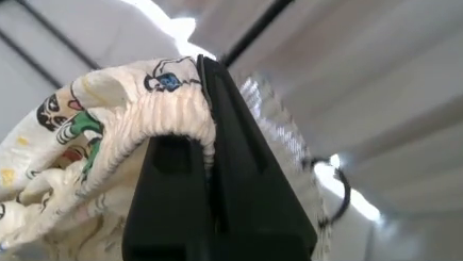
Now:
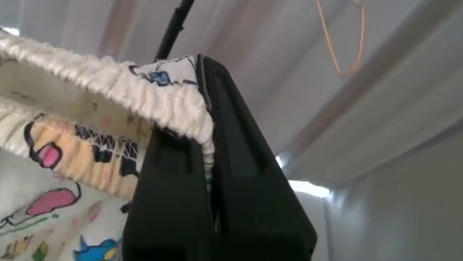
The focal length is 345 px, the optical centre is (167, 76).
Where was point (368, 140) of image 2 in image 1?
[451, 179]
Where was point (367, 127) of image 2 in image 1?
[456, 165]
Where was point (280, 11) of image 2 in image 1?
[403, 9]
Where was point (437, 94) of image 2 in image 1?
out of view
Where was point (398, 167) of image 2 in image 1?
out of view
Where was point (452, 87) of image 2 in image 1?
out of view
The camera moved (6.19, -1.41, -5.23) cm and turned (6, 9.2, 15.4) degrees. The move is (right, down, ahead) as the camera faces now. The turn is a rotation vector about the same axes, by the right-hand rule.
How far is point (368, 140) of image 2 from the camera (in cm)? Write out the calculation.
In image 1: (451, 179)
Lens distortion: too large to triangulate
Estimated depth: about 123.7 cm
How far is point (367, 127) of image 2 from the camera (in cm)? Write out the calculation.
In image 1: (456, 165)
Lens distortion: too large to triangulate
Estimated depth: about 118.4 cm
